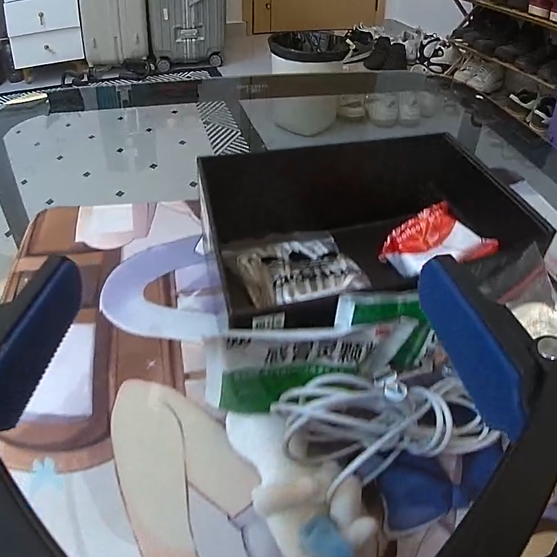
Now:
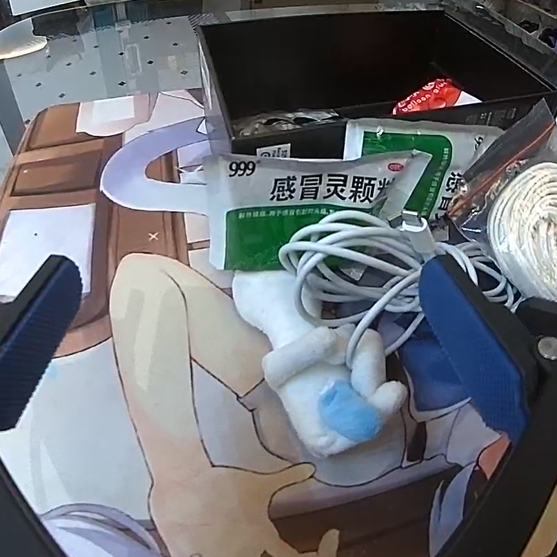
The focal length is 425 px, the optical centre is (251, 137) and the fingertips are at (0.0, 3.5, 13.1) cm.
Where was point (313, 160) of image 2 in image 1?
[305, 331]
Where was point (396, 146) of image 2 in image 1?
[384, 314]
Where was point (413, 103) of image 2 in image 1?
[407, 233]
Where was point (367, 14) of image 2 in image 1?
[363, 142]
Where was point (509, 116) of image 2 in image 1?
[499, 264]
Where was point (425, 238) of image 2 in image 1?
[406, 402]
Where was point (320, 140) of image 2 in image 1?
[313, 308]
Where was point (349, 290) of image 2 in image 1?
[334, 432]
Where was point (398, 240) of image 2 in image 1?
[380, 402]
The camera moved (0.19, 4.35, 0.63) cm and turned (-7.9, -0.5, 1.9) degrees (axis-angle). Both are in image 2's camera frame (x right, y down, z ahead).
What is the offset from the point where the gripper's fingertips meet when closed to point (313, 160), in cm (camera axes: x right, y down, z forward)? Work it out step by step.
Same point in image 1: (305, 331)
Lens distortion: too large to triangulate
Estimated depth ~ 14.9 cm
Right of the camera = (x - centre x) * depth / focal length = (313 - 251) * 14.9 / 425 = 2.2 cm
Down from the camera = (y - centre y) * depth / focal length = (160 - 137) * 14.9 / 425 = 0.8 cm
Offset = (right, down, depth) - fingertips = (2.2, 0.8, 14.9) - (0.0, 3.5, 13.1) = (2.2, -2.7, 1.8) cm
Between the fingers? no
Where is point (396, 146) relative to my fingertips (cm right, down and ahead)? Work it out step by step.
Same point in image 1: (384, 314)
Lens distortion: too large to triangulate
Estimated depth ~ 15.4 cm
Right of the camera ~ 5.5 cm
Down from the camera ~ 0.3 cm
Offset = (right, down, depth) - fingertips = (5.5, 0.3, 15.4) - (0.0, 3.5, 13.1) = (5.5, -3.2, 2.3) cm
Between the fingers? no
